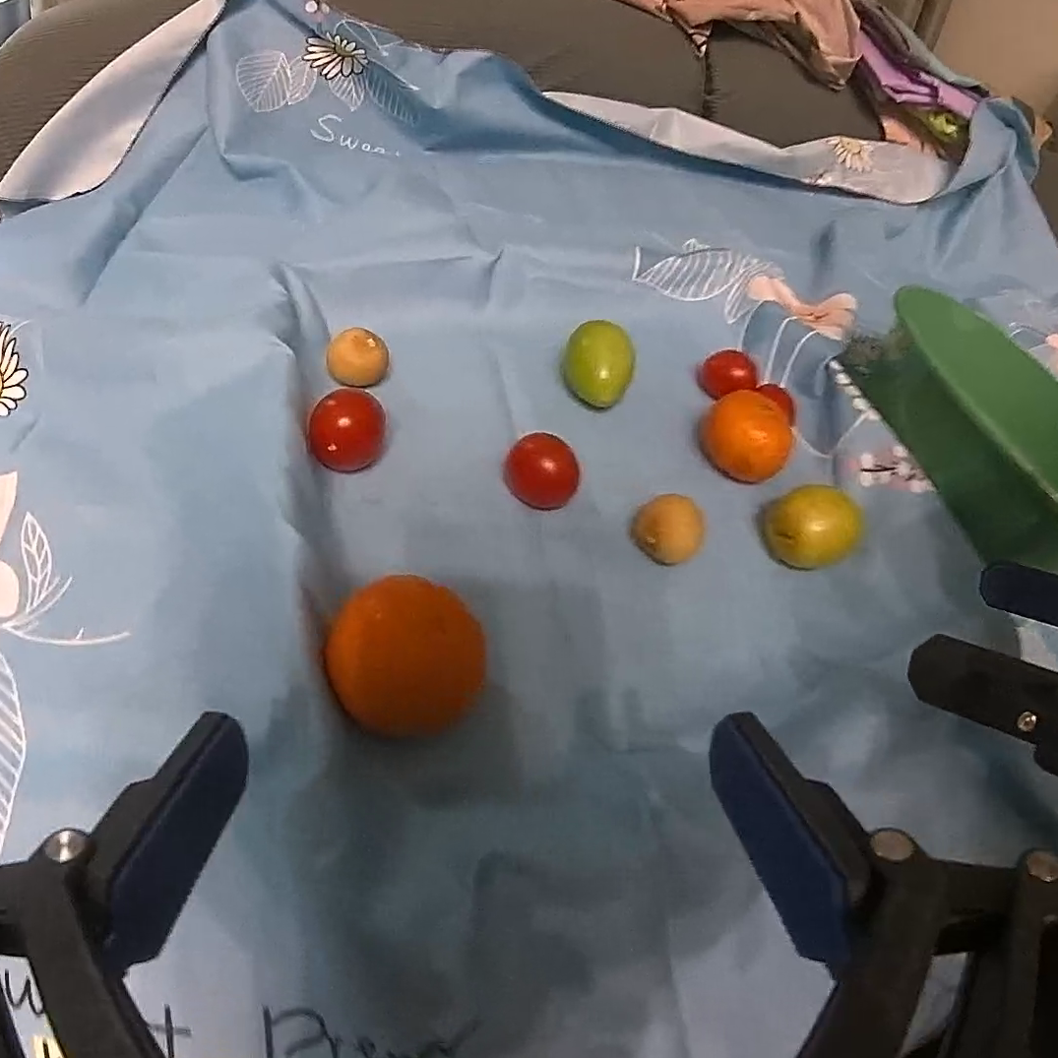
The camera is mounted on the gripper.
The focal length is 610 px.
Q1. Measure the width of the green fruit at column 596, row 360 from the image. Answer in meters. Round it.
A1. Something like 0.03 meters.

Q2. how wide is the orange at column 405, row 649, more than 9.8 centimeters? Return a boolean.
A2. false

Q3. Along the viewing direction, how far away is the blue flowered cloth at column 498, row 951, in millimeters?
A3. It's roughly 117 millimeters from the lens.

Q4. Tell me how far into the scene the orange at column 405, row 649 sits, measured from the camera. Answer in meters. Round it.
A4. That's 0.15 meters.

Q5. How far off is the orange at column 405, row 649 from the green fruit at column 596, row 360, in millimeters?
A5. Roughly 167 millimeters.

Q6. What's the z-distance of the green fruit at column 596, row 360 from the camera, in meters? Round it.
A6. Roughly 0.26 meters.

